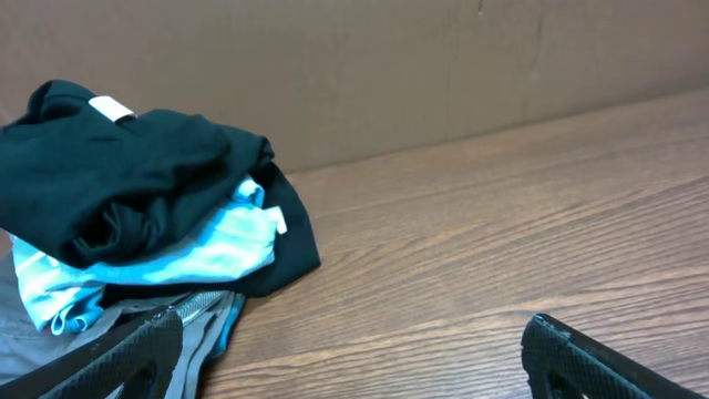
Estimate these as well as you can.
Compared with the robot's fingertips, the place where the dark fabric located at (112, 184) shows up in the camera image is higher.
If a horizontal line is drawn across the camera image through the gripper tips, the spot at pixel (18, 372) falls below it.
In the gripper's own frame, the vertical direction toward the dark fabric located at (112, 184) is down.
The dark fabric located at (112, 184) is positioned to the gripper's left.
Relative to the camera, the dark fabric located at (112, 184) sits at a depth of 25 centimeters.
